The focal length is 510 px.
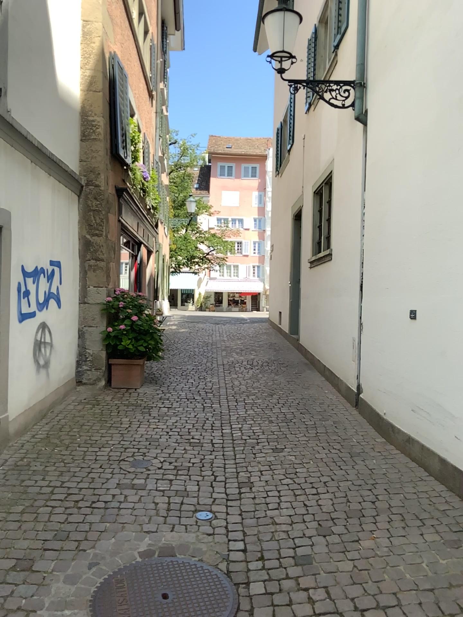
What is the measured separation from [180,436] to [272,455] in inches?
38.2

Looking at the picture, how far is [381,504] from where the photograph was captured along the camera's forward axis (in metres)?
3.46

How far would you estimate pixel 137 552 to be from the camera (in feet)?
9.64

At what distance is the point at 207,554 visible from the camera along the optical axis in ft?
9.64

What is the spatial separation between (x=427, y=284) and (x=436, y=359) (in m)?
0.60

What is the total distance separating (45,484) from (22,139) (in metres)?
2.96

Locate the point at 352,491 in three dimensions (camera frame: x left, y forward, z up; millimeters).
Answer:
(-853, 3664, -1321)

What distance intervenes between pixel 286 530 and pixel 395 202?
9.96ft

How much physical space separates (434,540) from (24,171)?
14.6ft

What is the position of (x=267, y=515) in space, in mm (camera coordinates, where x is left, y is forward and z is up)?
(-231, 3367, -1372)

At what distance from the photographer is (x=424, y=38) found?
164 inches

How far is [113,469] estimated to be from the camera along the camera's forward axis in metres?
4.03

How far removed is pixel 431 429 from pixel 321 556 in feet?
5.00

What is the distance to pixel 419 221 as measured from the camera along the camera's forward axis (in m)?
4.22

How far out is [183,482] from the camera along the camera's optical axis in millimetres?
3879

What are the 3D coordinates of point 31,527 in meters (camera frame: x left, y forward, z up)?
(1.22, 3.12, -1.34)

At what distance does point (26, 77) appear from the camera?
4832 mm

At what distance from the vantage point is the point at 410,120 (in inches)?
175
